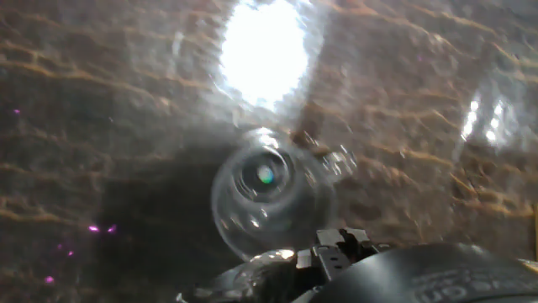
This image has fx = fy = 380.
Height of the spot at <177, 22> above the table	0.000 meters
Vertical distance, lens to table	0.399 meters
